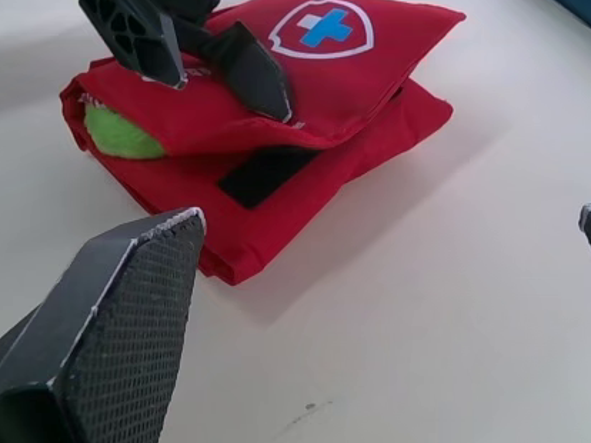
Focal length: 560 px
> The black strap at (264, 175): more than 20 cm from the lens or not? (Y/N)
Y
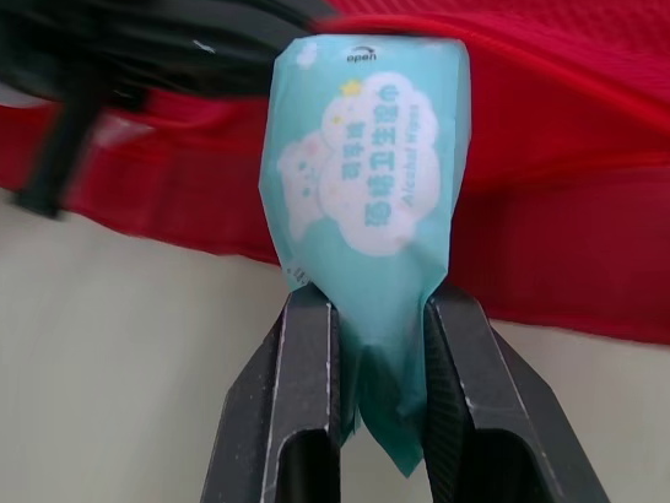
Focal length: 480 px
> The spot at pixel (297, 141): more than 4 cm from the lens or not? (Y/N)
Y
